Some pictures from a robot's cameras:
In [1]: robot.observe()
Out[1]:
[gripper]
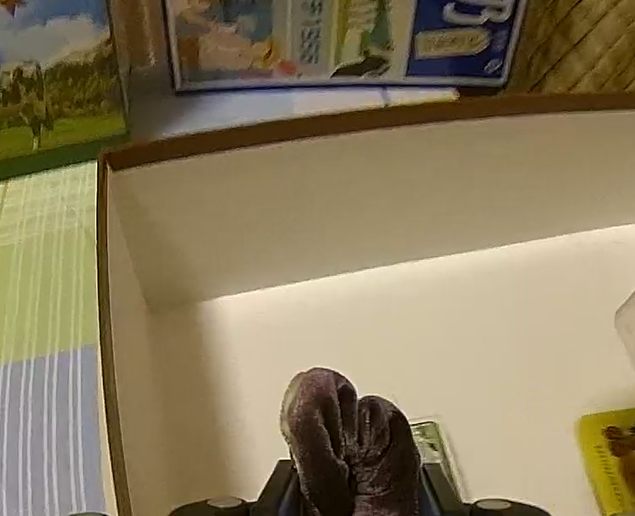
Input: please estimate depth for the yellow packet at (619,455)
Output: 28.3 cm
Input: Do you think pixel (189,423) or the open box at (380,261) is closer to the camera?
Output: pixel (189,423)
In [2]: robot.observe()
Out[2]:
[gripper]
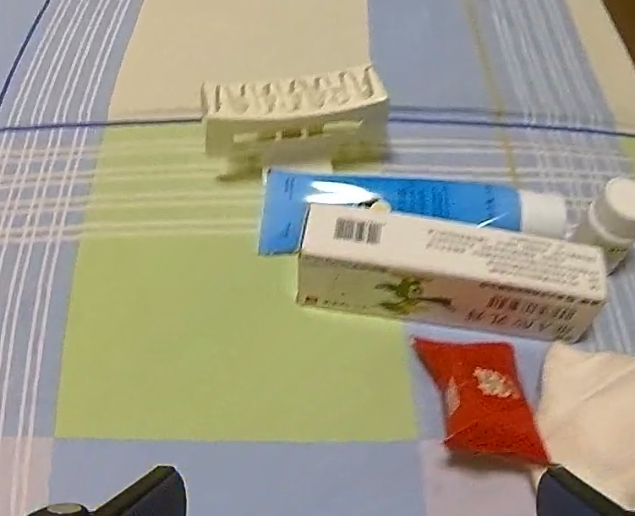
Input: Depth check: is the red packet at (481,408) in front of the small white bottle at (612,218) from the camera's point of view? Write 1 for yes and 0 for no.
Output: 1
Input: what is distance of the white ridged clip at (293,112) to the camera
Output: 28.0 cm
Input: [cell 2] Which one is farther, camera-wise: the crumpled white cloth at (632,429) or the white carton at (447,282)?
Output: the white carton
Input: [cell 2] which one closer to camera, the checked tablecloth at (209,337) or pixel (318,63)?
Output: the checked tablecloth at (209,337)
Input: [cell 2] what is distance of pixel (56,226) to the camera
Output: 29.0 cm
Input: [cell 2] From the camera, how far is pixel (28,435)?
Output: 23.4 cm
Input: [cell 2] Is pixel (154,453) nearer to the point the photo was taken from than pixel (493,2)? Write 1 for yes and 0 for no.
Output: 1
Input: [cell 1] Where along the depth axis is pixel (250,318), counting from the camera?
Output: 34.7 cm
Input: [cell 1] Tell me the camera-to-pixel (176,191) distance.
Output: 29.0 cm
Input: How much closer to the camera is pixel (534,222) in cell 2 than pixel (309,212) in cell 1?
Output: 5.0 cm
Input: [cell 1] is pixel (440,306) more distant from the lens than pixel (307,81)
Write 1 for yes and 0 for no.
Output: 0
